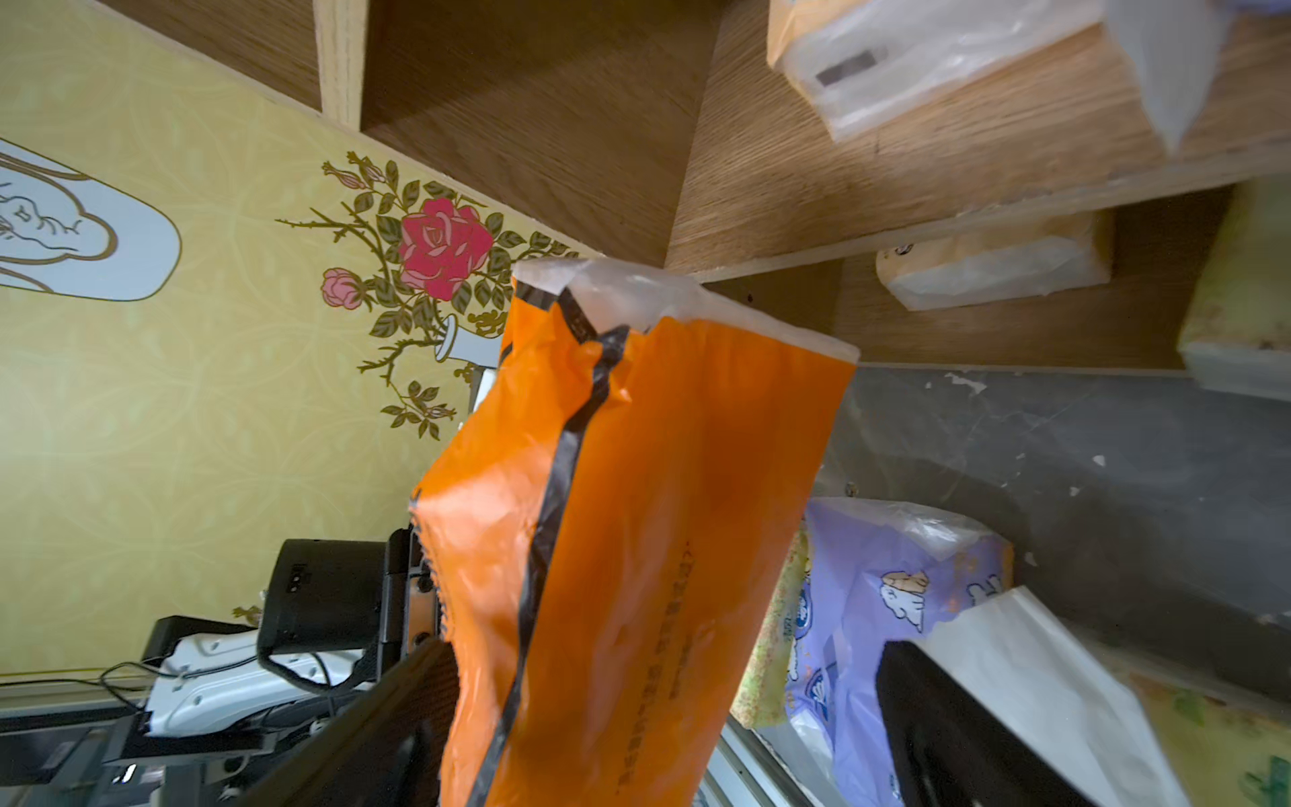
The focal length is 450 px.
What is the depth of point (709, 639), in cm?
11.7
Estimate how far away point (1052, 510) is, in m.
0.232
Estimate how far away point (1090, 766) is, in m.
0.145
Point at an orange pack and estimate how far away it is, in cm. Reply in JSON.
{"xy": [612, 497], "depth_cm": 8.5}
